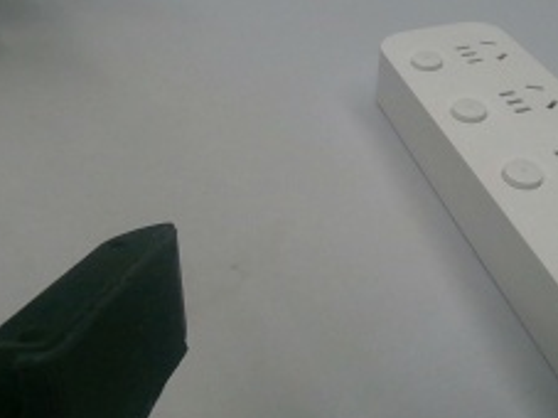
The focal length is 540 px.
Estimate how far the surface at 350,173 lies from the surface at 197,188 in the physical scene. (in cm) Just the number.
6.7

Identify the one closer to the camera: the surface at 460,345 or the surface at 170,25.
surface at 460,345

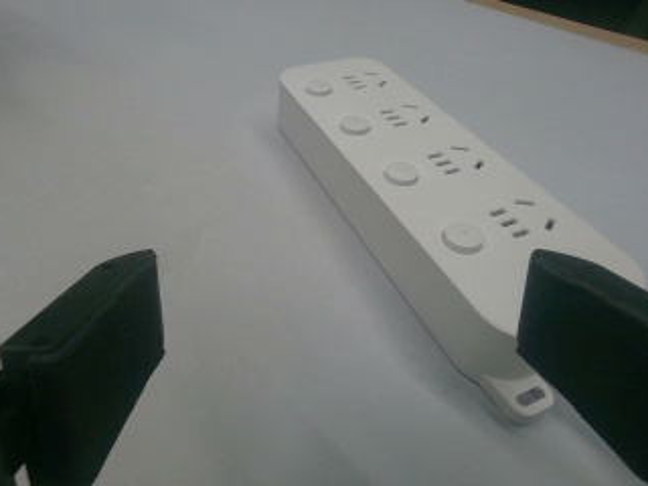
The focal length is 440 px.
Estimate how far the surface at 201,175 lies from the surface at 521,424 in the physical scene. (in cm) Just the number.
18.2

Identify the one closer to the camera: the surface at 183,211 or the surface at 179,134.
surface at 183,211

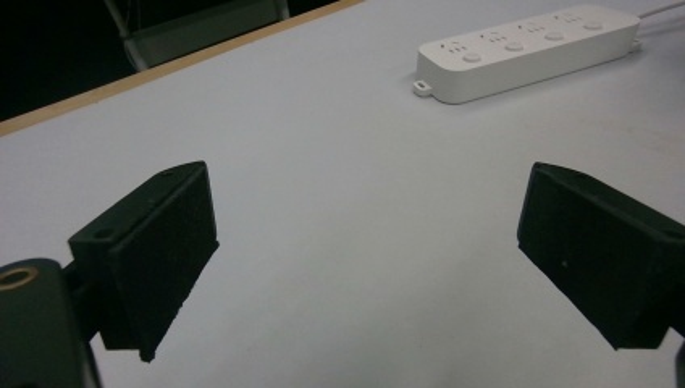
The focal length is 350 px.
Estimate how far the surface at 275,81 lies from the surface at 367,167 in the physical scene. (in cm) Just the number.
18.8

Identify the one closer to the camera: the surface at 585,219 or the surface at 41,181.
surface at 585,219

